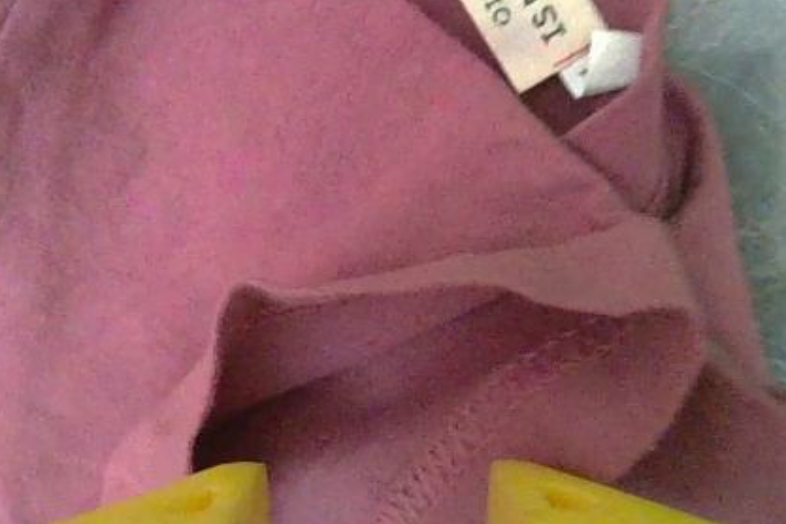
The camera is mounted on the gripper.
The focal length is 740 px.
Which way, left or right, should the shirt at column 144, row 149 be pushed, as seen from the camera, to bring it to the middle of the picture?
right
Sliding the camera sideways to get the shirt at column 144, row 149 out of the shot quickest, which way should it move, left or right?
right
